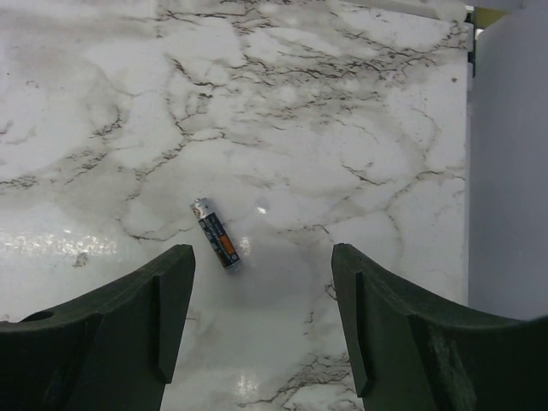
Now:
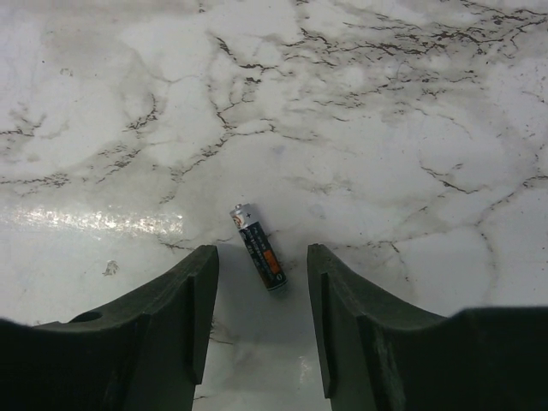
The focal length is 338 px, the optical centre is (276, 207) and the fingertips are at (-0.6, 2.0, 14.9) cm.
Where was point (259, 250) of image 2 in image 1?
[216, 235]
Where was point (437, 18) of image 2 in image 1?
[348, 51]
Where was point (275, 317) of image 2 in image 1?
[231, 291]
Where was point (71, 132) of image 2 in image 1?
[38, 138]
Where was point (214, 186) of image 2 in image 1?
[175, 184]
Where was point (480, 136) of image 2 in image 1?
[384, 141]
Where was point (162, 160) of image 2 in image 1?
[127, 163]
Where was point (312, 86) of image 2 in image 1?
[254, 101]
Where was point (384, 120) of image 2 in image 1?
[312, 129]
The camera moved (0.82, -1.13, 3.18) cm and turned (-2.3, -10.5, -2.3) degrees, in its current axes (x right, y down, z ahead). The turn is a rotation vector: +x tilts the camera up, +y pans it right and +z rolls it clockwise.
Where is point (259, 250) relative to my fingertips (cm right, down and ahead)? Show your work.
Same point in image 1: (216, 235)
Lens distortion: small
Without the rotation = (216, 235) rotated by (2.3, 10.5, 2.3) degrees = (278, 220)
Disparity in y = 220 - 250 = -30 px
Pixels from centre = 220 - 207 = 13 px
Depth = (focal length * move down - pixels from centre * move ahead) / disparity = (338 * (-1.13) - 13 * 3.18) / (-30) = (-381.94 - 41.34) / (-30) = -423.28 / (-30) = 14.1 cm
Right of the camera = (x - centre x) * depth / focal length = (259 - 276) * 14.1 / 338 = -0.7 cm
Down from the camera = (y - centre y) * depth / focal length = (250 - 207) * 14.1 / 338 = 1.8 cm
From the fingertips = (right, down, depth) - fingertips = (-0.7, 1.8, 14.1) - (-0.6, 2.0, 14.9) = (-0.1, -0.2, -0.8) cm
Between the fingers? yes
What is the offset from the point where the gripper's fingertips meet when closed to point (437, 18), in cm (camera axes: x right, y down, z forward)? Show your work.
Same point in image 1: (348, 51)
Lens distortion: small, but the point shifts too little to triangulate reliably
Depth ≈ 15.6 cm
Right of the camera ≈ 7.5 cm
Down from the camera ≈ -8.9 cm
From the fingertips = (right, down, depth) - fingertips = (7.5, -8.9, 15.6) - (-0.6, 2.0, 14.9) = (8.1, -10.9, 0.7) cm
Between the fingers? no
